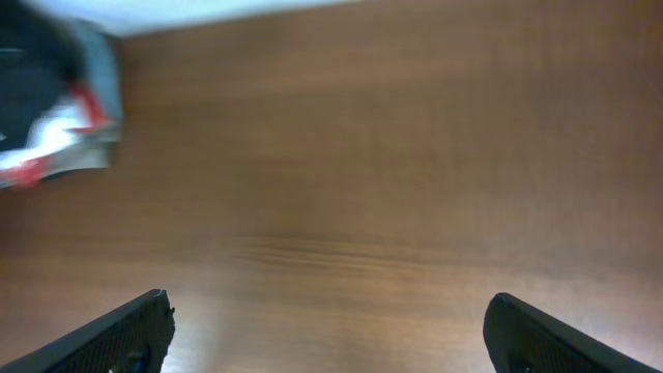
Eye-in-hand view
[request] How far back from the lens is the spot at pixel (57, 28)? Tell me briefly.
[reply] Looks like 572 mm.
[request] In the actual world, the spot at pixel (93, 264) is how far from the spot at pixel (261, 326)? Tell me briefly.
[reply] Looks like 341 mm.
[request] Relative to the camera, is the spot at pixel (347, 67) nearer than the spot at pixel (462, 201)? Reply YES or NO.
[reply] NO
